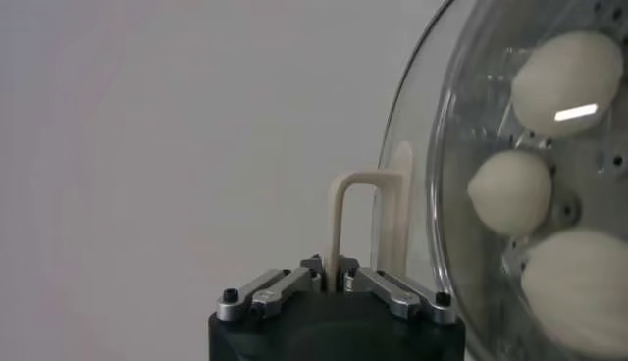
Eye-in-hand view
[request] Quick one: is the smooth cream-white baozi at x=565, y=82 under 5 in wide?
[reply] Yes
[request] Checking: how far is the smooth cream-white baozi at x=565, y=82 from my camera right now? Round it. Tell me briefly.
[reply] 9 in, roughly.
